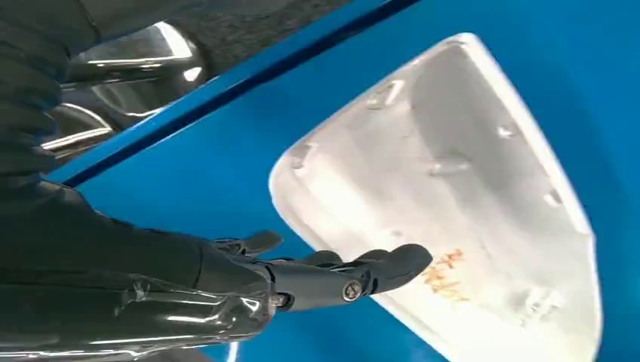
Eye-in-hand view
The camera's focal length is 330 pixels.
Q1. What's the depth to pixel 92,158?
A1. Approx. 28.3 centimeters.

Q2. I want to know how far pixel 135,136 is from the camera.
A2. Approx. 28.2 centimeters.

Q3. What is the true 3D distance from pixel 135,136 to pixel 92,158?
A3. Approx. 4.4 centimeters.

